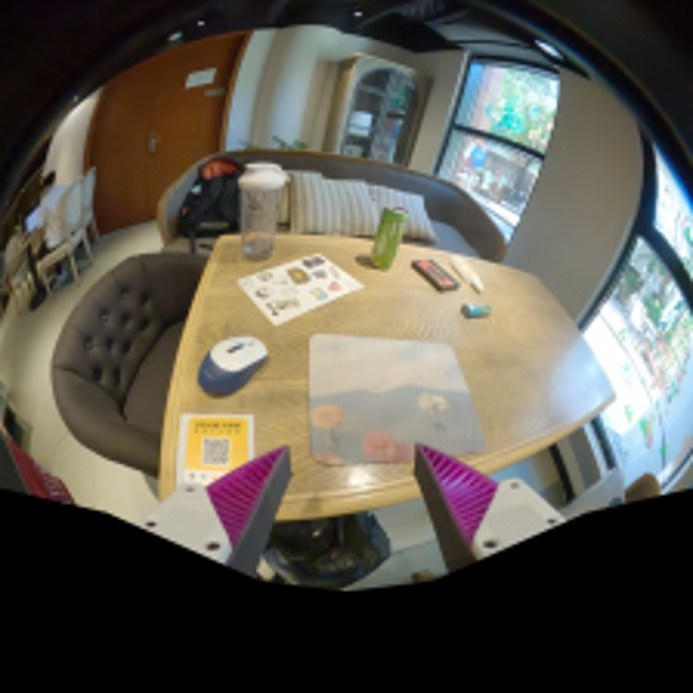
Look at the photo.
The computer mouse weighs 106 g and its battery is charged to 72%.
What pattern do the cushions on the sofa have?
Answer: Stripes
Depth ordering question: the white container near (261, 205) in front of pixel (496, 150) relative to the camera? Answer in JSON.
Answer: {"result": true}
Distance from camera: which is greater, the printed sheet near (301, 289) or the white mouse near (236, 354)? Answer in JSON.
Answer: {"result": "printed sheet"}
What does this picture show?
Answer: A fisheye view of a gripper with two purple-ridged fingers facing a wooden table that holds a computer mouse, a mouse pad, a green can and other small items.
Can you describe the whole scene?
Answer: A wooden table stands in a room with a curved sofa behind it and a dark tufted chair to its left. On the table are a mouse, a mouse pad with flowers, a sheet of small pictures, a clear cup with a white lid, a green can and a few small objects. There is a wooden door at the back left, a glass-fronted cabinet near the middle, and large windows on the right.
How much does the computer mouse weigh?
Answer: The computer mouse weighs 106 g.
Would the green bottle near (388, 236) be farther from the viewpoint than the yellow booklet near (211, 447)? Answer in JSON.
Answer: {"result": true}
